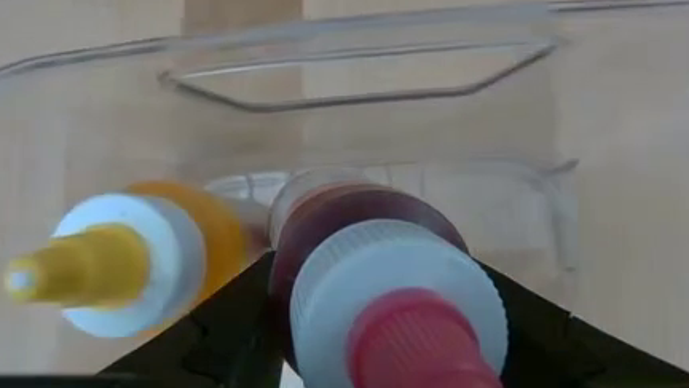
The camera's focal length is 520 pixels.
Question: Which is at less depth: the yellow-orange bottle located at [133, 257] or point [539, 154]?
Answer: The yellow-orange bottle located at [133, 257]

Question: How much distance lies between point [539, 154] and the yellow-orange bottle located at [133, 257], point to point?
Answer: 5.9 inches

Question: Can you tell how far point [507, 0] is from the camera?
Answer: 7.7 inches

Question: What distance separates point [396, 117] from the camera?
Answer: 7.6 inches

